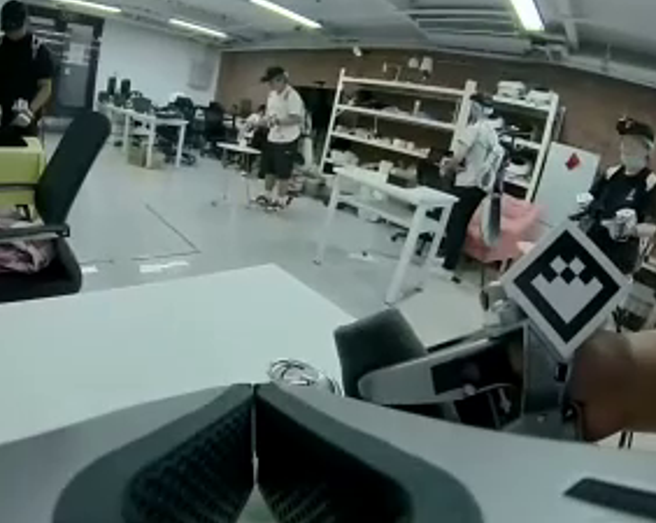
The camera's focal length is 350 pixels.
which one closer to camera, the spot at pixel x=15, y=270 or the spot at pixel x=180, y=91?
The spot at pixel x=15, y=270.

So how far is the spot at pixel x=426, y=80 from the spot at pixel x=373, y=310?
About 3.32 metres.

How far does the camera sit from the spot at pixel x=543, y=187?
About 3.58 metres.

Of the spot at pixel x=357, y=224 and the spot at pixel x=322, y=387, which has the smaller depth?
The spot at pixel x=322, y=387.

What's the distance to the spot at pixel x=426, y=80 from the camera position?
About 4.19 metres.

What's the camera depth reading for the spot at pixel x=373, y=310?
About 2.39 metres.

